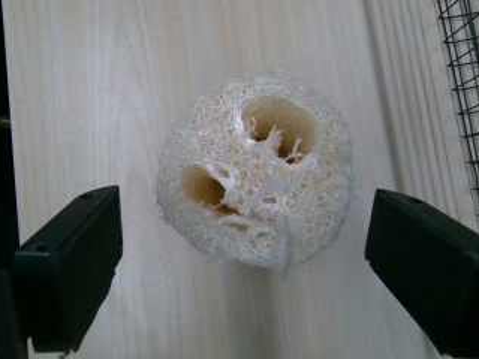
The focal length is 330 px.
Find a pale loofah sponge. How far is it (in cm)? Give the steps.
Position in the image: (253, 186)
Opposite edges: (162, 155), (348, 183)
Span in pixels = sqrt((348 - 162)^2 + (183 - 155)^2) = 188 px
True span ≈ 5.7 cm
Distance from the camera = focal length * true span / span in pixels = 330 * 5.7 / 188 = 10.0 cm
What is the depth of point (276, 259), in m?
0.09
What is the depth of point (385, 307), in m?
0.17
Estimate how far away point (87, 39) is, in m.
0.19
